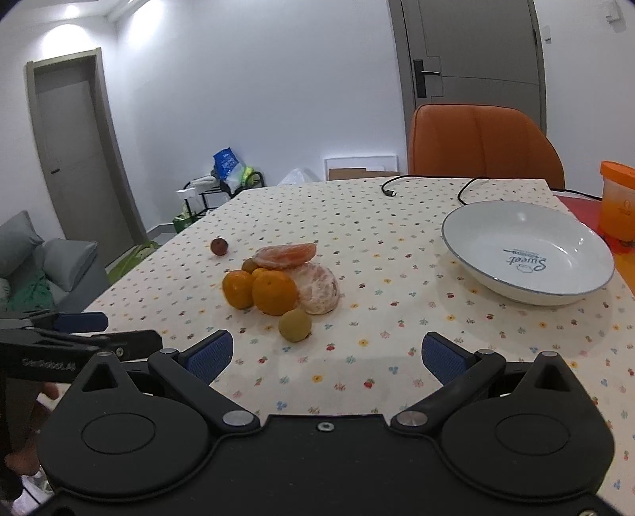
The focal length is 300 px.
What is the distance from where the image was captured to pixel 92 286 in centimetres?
125.9

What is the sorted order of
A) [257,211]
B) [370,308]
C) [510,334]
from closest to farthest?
1. [510,334]
2. [370,308]
3. [257,211]

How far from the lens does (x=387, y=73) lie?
1438 millimetres

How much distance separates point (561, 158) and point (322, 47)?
1511mm

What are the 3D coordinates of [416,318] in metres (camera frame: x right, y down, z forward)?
(0.078, 0.048, 0.247)

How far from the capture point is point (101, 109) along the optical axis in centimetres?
180.5

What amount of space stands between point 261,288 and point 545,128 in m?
1.879

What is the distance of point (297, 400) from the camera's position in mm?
192

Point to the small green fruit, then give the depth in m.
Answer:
(295, 326), 0.238 m

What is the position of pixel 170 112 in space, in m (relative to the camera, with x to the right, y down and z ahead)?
(-1.264, -1.220, 1.934)

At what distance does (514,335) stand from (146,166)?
2929 mm

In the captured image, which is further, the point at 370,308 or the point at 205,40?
the point at 205,40

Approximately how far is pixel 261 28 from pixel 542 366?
83.77 inches

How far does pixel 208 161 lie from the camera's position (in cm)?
209.0

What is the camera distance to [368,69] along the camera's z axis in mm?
1455

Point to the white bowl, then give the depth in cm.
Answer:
(528,254), 28.8 cm

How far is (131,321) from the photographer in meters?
0.295

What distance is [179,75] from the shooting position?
1744 mm

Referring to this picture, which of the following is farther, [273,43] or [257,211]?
[273,43]
